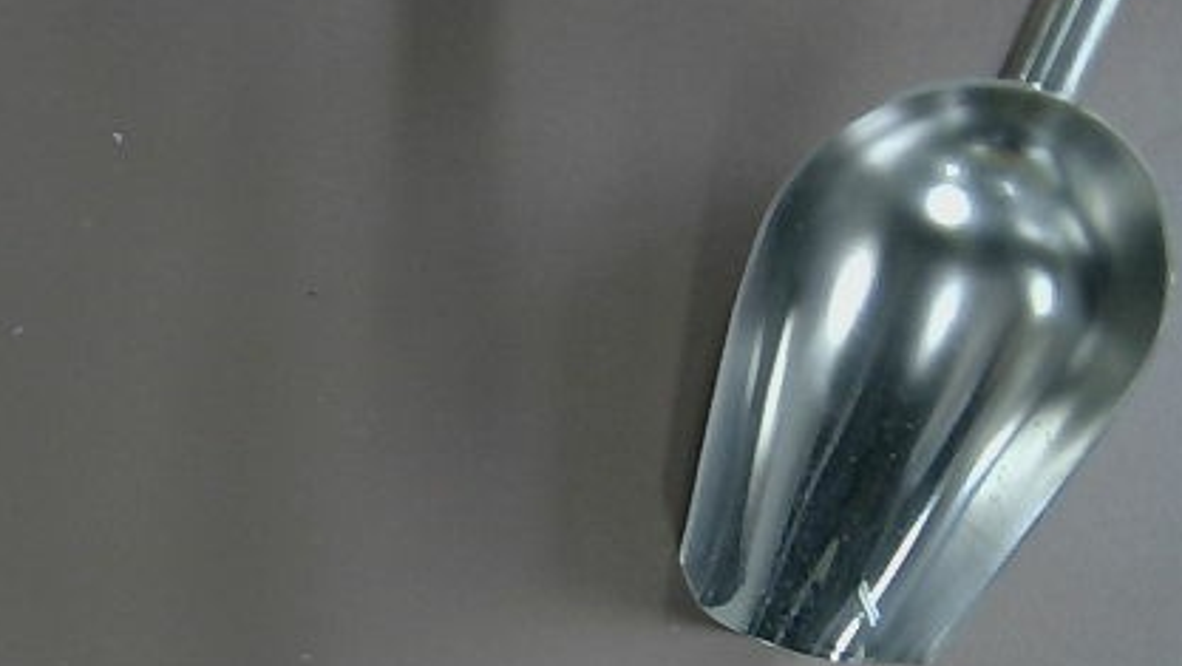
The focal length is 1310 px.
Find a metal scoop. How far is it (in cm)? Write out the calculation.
Location: (956, 273)
Edge pixels: (828, 143), (1155, 336)
Size in the image = √((1155 - 828)² + (336 - 143)²) = 380 px
True size ≈ 9.0 cm
Depth = focal length · true size / size in the image = 1310 · 9.0 / 380 = 31.0 cm
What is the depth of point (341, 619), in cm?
35.2
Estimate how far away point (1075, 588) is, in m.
0.35
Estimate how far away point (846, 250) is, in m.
0.32
